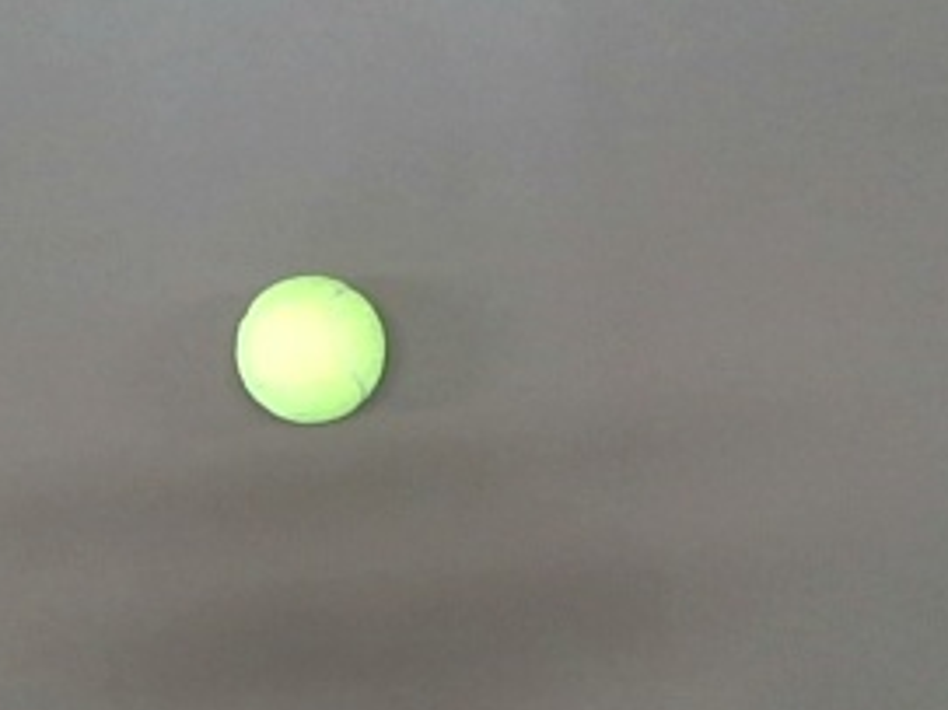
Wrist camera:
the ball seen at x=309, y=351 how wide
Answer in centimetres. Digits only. 6.6
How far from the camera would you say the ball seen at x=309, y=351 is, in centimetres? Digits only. 59.0
